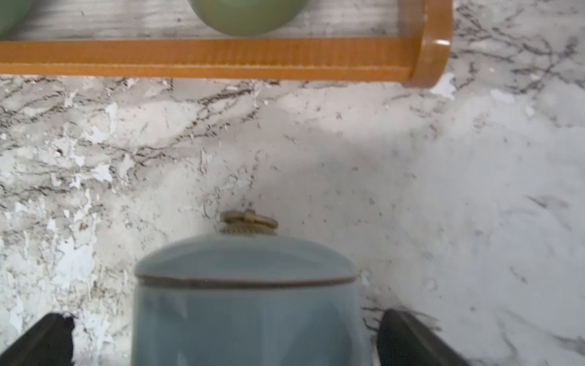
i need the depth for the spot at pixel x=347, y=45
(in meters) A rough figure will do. Estimated at 0.17 m.
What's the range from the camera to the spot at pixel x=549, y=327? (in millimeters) The camera is 168 mm from the spot at pixel x=549, y=327.
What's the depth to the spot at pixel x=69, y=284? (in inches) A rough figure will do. I'd say 7 in.
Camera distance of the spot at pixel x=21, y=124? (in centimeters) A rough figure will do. Its depth is about 19 cm.
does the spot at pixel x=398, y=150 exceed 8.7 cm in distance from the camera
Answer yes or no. yes
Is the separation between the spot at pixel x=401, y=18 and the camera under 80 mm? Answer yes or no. no
